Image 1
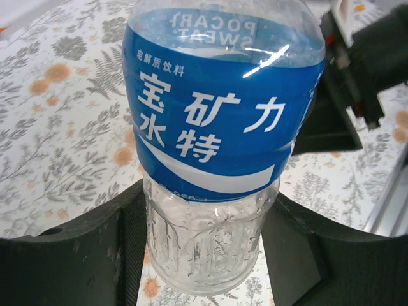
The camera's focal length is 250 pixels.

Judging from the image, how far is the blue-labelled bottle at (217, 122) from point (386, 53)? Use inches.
7.7 inches
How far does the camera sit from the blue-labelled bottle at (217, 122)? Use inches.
2.5 inches
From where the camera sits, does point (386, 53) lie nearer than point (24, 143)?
Yes
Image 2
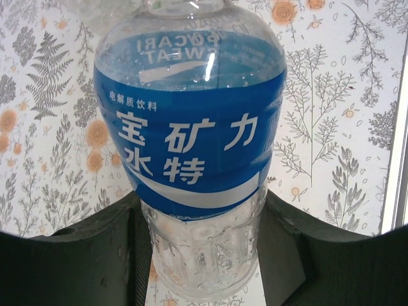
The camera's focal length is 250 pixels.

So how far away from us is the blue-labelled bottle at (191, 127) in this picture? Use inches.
2.4 inches
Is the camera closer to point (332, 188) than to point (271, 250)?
No
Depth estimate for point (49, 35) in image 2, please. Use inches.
16.9 inches
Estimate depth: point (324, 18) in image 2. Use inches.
11.8 inches
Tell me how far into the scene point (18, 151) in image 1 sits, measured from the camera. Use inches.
15.3 inches
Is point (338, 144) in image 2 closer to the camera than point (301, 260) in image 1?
No
